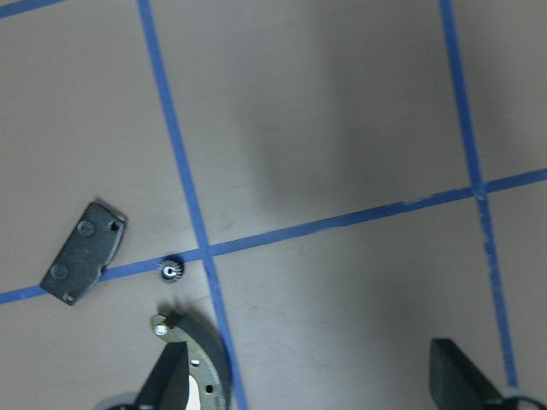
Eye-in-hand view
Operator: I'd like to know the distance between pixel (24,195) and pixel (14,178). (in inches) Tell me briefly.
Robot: They're about 0.6 in apart.
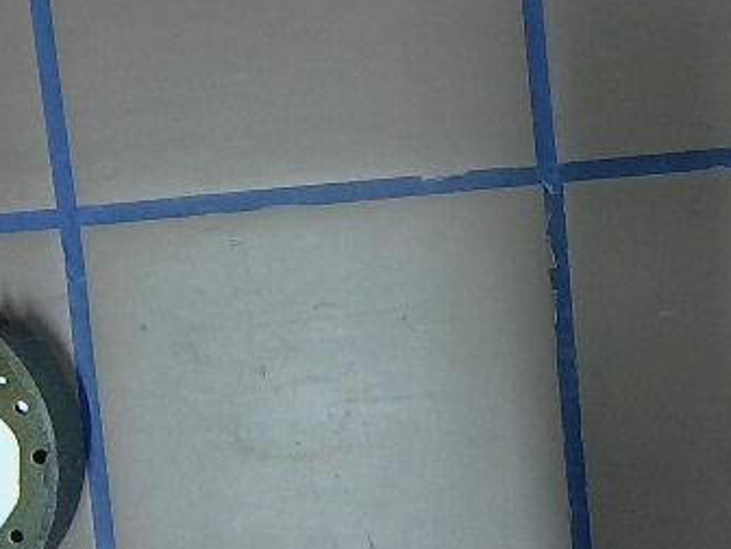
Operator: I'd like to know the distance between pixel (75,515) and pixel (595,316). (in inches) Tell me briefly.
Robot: They're about 11.1 in apart.
